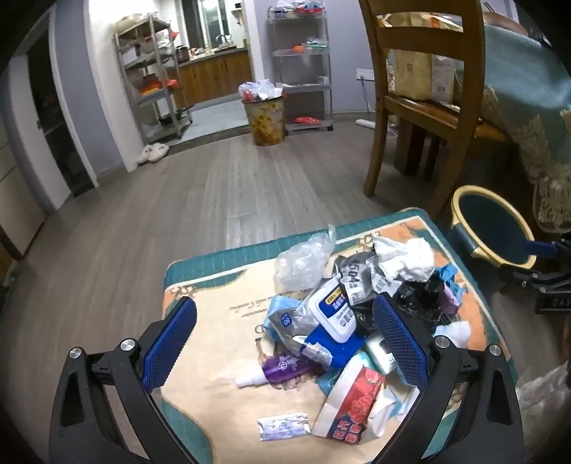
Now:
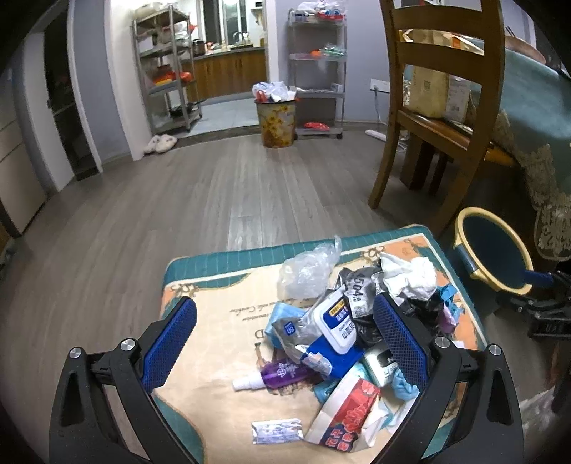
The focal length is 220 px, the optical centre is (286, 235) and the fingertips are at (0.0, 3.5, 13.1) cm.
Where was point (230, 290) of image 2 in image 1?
[228, 288]
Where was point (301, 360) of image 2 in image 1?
[301, 352]
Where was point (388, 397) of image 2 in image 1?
[394, 384]
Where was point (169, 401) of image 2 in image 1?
[175, 403]
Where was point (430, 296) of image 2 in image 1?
[429, 276]
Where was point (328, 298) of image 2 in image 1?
[323, 287]
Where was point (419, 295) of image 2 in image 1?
[417, 277]
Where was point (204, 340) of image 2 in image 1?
[205, 339]
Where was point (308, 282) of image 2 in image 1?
[303, 272]
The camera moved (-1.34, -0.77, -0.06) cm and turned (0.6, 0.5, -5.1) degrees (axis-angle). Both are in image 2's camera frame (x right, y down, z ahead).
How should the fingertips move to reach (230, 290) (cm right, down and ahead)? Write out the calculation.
In image 1: (228, 288)
Lens distortion: small
Corrected for the turn = (228, 288) rotated by (-0.6, -0.5, 5.1) degrees = (221, 285)
Disparity in x = 221 - 230 = -9 px, too small to triangulate
Depth by eye: about 32.2 cm
Right of the camera: about -8.6 cm
Down from the camera: about 8.4 cm
From the fingertips = (right, down, depth) - fingertips = (-8.6, 8.4, 32.2) - (0.0, 3.5, 13.1) = (-8.6, 4.9, 19.1) cm
Between the fingers? no
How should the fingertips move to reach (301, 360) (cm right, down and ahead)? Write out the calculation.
In image 1: (301, 352)
Lens distortion: too large to triangulate
Depth by eye: about 20.2 cm
Right of the camera: about 1.6 cm
Down from the camera: about 13.0 cm
From the fingertips = (right, down, depth) - fingertips = (1.6, 13.0, 20.2) - (0.0, 3.5, 13.1) = (1.6, 9.5, 7.1) cm
Between the fingers? no
